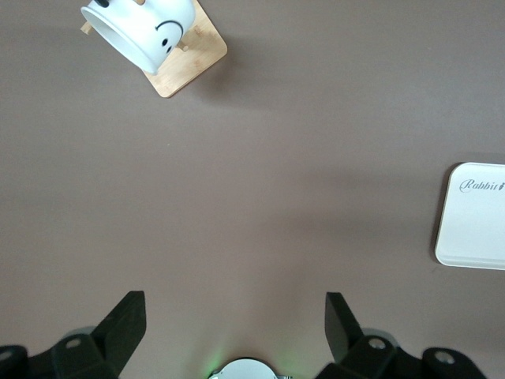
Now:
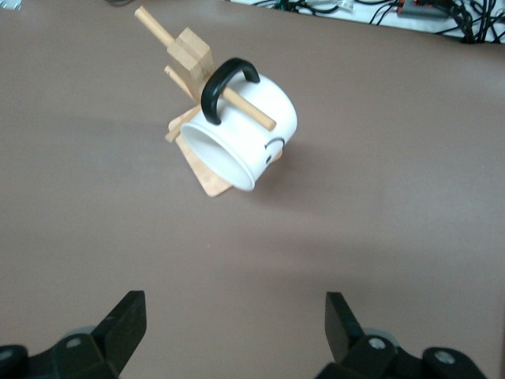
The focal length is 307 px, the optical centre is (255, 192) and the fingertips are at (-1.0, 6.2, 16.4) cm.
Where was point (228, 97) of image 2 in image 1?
out of view
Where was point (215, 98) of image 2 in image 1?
out of view
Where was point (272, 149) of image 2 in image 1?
[167, 32]
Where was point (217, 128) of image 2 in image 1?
[106, 10]
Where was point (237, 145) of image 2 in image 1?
[126, 26]
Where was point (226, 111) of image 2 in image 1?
out of view
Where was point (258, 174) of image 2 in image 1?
[159, 55]
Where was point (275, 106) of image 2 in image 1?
out of view
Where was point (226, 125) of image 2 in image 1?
[114, 7]
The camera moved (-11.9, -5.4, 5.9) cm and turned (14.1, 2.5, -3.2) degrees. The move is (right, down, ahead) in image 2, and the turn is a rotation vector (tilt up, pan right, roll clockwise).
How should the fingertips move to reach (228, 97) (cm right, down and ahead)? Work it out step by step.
Same point in image 1: out of view, so can't triangulate
Depth by eye ~ 25.5 cm
Right of the camera = (x - centre x) * depth / focal length = (228 - 255) * 25.5 / 307 = -2.2 cm
Down from the camera = (y - centre y) * depth / focal length = (97 - 192) * 25.5 / 307 = -7.9 cm
Offset = (right, down, depth) - fingertips = (-2.2, -7.9, 25.5) - (-1.0, 6.2, 16.4) = (-1.2, -14.1, 9.1) cm
If I closed now, would that point be between the fingertips? no
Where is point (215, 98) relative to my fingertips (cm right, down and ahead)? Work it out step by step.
Same point in image 1: out of view, so can't triangulate
Depth by eye ~ 25.0 cm
Right of the camera = (x - centre x) * depth / focal length = (215 - 255) * 25.0 / 307 = -3.3 cm
Down from the camera = (y - centre y) * depth / focal length = (98 - 192) * 25.0 / 307 = -7.7 cm
Offset = (right, down, depth) - fingertips = (-3.3, -7.7, 25.0) - (-1.0, 6.2, 16.4) = (-2.3, -13.9, 8.6) cm
If I closed now, would that point be between the fingertips? no
